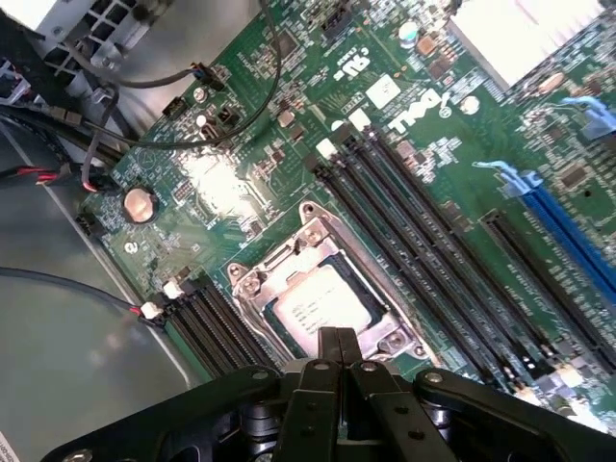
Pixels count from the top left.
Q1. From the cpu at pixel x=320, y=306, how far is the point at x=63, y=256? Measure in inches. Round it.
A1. Somewhere around 6 inches.

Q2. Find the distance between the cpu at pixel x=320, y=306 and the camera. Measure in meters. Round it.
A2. The cpu at pixel x=320, y=306 sits about 0.20 meters away.

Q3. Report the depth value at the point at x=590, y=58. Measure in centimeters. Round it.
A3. Approximately 16 centimeters.

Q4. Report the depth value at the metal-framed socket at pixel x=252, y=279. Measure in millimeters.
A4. Maybe 209 millimeters.

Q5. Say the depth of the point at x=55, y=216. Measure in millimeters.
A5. 225 millimeters.

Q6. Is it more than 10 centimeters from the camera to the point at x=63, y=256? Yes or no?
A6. Yes.

